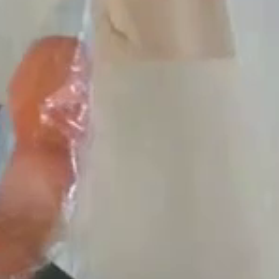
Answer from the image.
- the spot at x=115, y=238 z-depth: 0.152 metres.
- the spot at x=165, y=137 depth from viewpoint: 0.167 metres.
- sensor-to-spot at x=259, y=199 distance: 0.168 metres.
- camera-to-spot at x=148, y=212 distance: 0.157 metres.
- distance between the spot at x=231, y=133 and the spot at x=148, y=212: 0.032 metres.
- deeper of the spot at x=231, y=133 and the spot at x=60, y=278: The spot at x=231, y=133.
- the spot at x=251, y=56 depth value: 0.184 metres.
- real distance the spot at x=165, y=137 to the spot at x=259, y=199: 0.028 metres.
